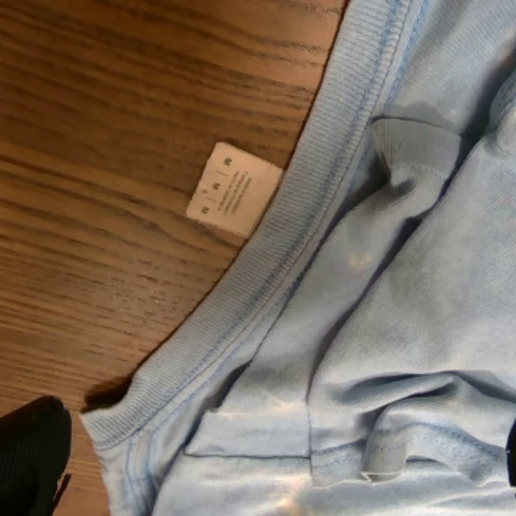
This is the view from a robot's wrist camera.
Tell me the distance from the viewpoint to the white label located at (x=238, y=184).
It's roughly 0.15 meters from the lens.
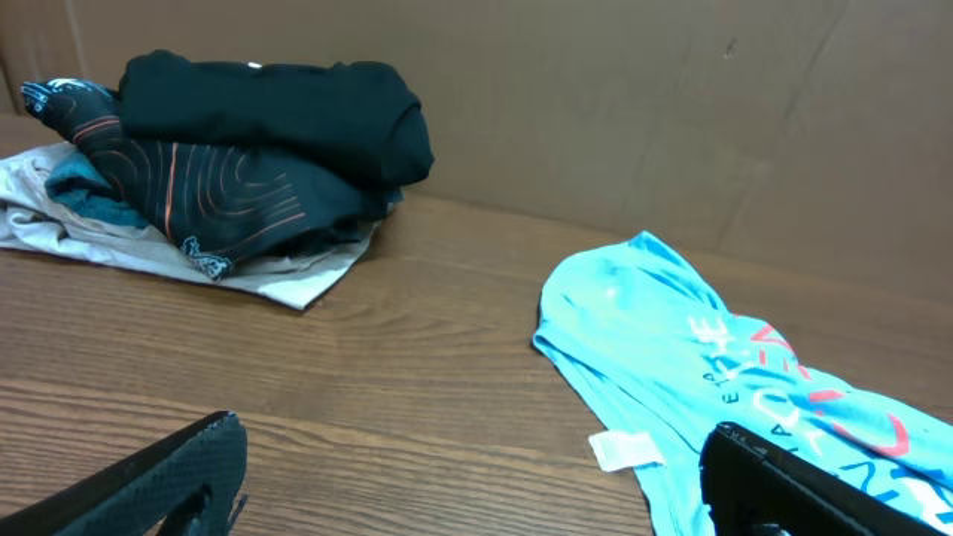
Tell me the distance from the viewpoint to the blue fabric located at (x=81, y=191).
It's roughly 0.35 meters from the lens.
